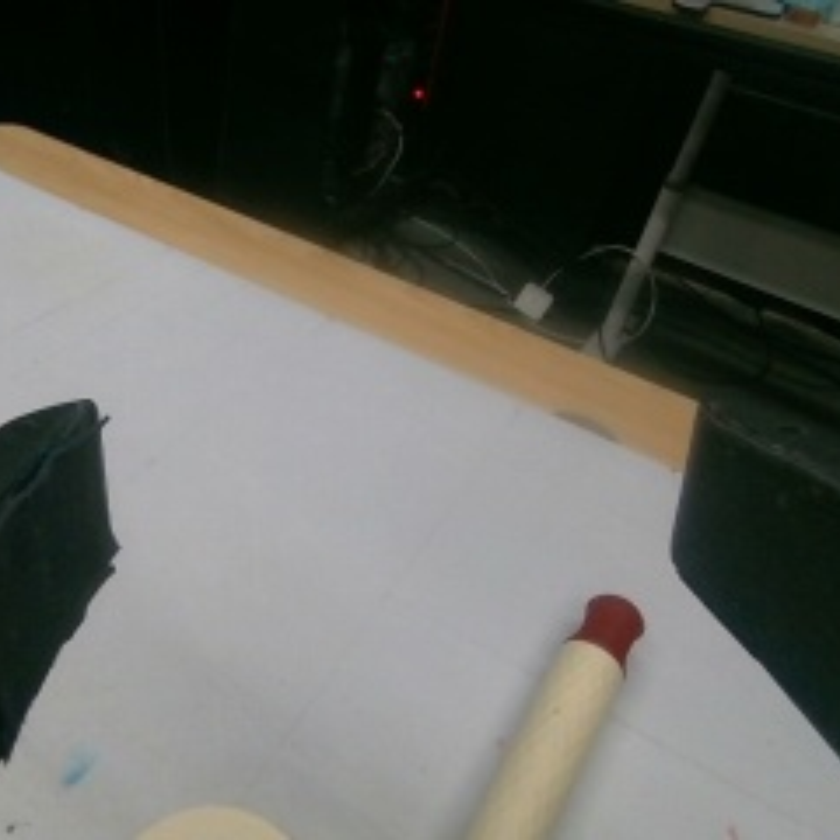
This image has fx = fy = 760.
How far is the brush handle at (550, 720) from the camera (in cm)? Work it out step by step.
Physical size ~ 2.1 cm
Edges: (529, 709), (591, 741)
Size in pixels = sqrt((591 - 529)**2 + (741 - 709)**2) = 70 px
Depth = focal length * physical size / size in pixels = 760 * 2.1 / 70 = 22.8 cm
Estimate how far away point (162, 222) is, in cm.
54.1
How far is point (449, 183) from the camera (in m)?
1.97
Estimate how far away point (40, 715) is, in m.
0.24
